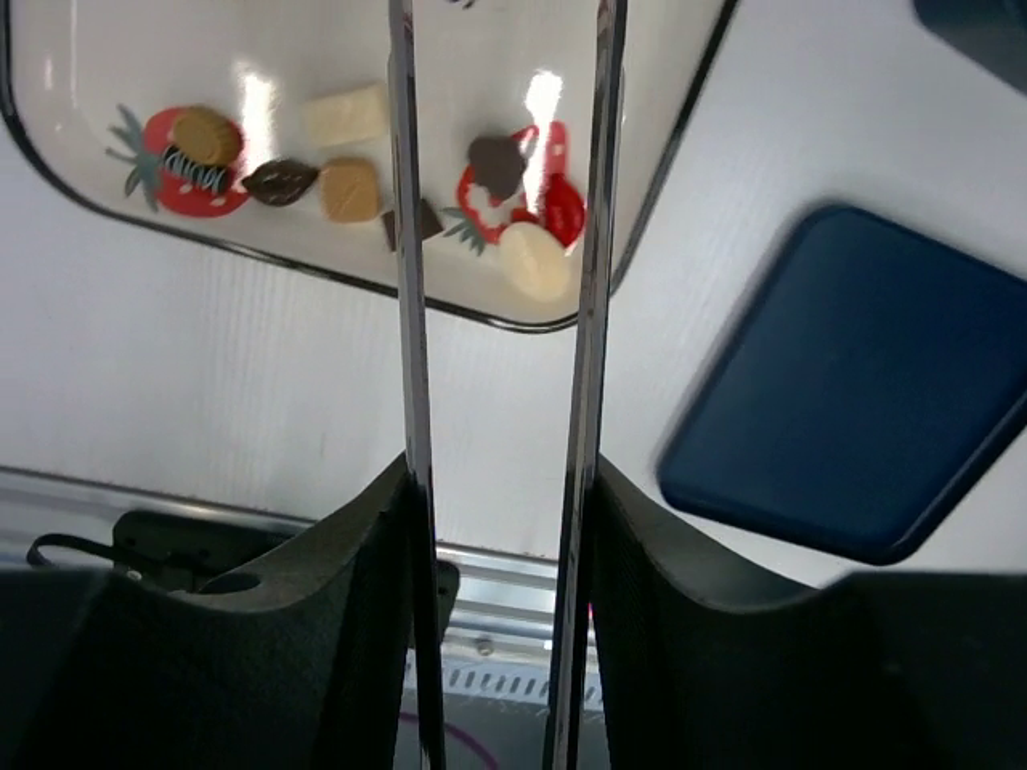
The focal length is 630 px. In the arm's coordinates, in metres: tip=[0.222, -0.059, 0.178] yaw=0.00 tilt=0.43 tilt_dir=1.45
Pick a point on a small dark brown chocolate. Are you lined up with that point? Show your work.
Small dark brown chocolate: pixel (498, 161)
Spot straight below the gripper: (483, 273)
Error right in the image ~ 0.006 m
Error up in the image ~ 0.052 m
Image right, in the arm's axes = (cos(yaw), sin(yaw)) = (cos(0.00), sin(0.00)) = (1.000, 0.000)
Image up, in the arm's axes = (-sin(yaw), cos(yaw)) = (0.000, 1.000)
Move = error right * image right + error up * image up = 0.006 * (1.000, 0.000) + 0.052 * (0.000, 1.000) = (0.006, 0.052) m
Goal = tip + move = (0.222, -0.059) + (0.006, 0.052) = (0.228, -0.007) m
Length of the move = sqrt(0.006**2 + 0.052**2) = 0.052 m
Lined up (within 0.02 m)? 0.052 >= 0.02, so no
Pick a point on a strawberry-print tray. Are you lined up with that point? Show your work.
Strawberry-print tray: pixel (101, 72)
Spot straight below the gripper: (483, 273)
Error right in the image ~ -0.154 m
Error up in the image ~ 0.084 m
Image right, in the arm's axes = (cos(yaw), sin(yaw)) = (cos(0.00), sin(0.00)) = (1.000, 0.000)
Image up, in the arm's axes = (-sin(yaw), cos(yaw)) = (0.000, 1.000)
Move = error right * image right + error up * image up = -0.154 * (1.000, 0.000) + 0.084 * (0.000, 1.000) = (-0.154, 0.084) m
Goal = tip + move = (0.222, -0.059) + (-0.154, 0.084) = (0.068, 0.025) m
Length of the move = sqrt((-0.154)**2 + 0.084**2) = 0.175 m
Lined up (within 0.02 m)? 0.175 >= 0.02, so no
